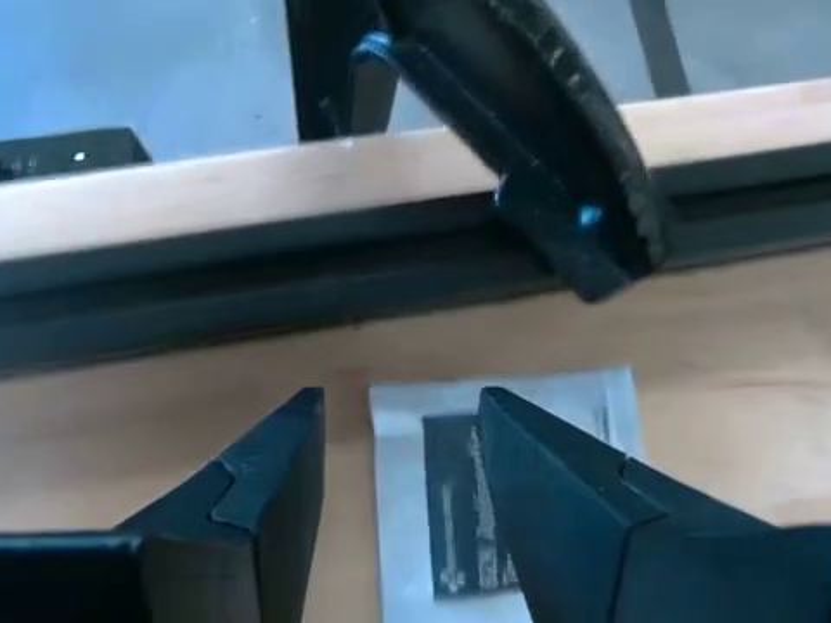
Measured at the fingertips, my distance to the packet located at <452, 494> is 2.1 cm.
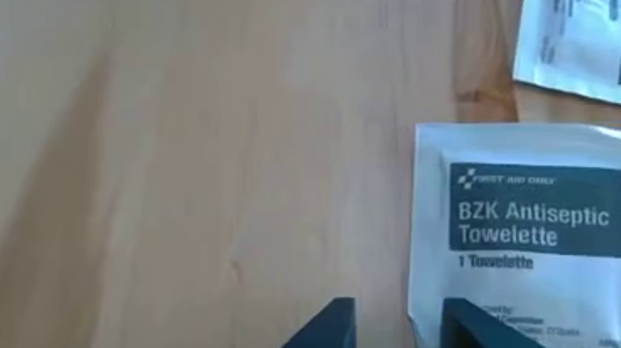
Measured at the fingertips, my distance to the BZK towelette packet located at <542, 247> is 3.2 cm.
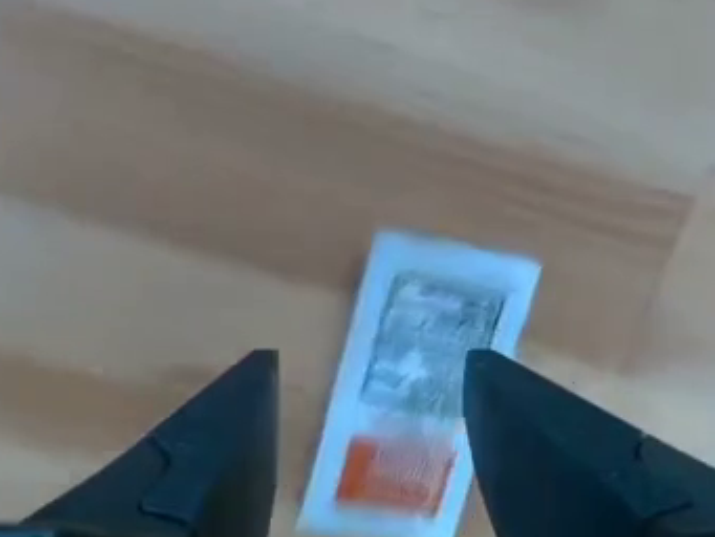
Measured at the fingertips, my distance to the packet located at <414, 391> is 3.1 cm.
